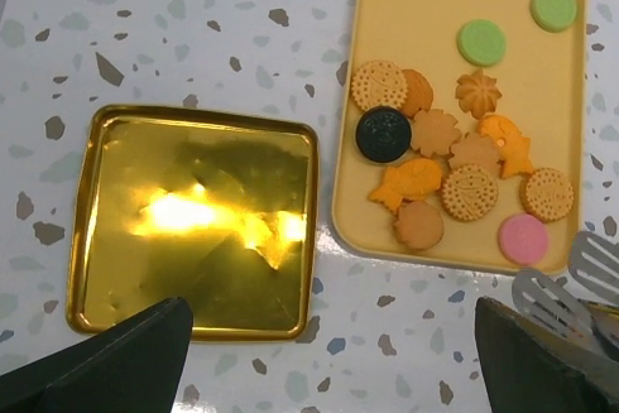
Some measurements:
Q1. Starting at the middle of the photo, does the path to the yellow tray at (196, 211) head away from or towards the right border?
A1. away from

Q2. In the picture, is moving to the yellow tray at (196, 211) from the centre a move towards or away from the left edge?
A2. towards

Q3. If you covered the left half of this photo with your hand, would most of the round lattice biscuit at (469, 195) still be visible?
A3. yes

